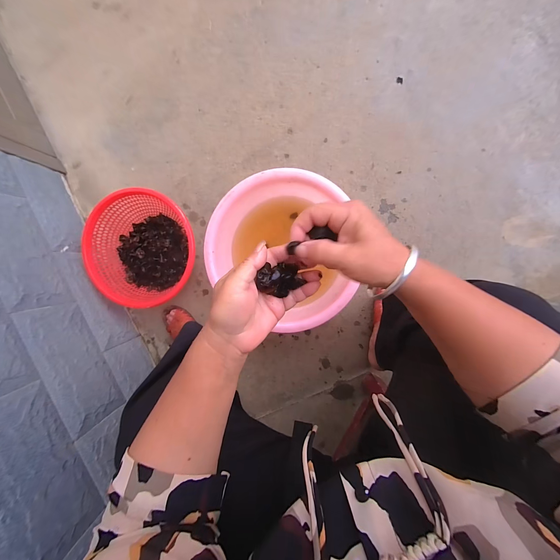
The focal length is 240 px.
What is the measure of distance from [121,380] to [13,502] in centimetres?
25.6

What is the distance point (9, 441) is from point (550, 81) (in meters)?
1.34

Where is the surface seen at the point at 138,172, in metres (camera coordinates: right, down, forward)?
(-0.413, -0.315, 0.707)

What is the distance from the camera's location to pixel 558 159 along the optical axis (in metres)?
0.60

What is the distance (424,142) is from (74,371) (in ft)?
3.24

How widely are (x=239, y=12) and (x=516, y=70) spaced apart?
0.72 m

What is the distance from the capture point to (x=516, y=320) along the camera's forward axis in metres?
0.20

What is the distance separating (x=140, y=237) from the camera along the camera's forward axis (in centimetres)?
66.6

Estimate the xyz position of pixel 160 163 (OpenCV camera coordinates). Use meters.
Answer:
(-0.343, -0.334, 0.695)

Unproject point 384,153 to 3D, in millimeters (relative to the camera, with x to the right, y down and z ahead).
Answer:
(275, -334, 638)

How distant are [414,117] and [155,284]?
2.694 ft

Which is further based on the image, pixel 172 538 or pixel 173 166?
pixel 173 166

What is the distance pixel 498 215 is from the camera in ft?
2.04

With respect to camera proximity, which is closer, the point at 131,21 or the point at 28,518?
the point at 28,518

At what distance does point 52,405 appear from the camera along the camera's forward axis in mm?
458

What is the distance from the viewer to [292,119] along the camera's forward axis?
64.5 centimetres

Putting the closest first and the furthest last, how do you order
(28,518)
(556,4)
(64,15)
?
(28,518), (556,4), (64,15)

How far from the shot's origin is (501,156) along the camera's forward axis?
60.8cm

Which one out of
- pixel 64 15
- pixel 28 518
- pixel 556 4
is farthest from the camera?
pixel 64 15

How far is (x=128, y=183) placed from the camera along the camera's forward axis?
0.71m

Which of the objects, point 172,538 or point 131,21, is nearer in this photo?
point 172,538

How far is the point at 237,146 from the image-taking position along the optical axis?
67.2cm

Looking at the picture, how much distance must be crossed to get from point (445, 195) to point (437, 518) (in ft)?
2.23
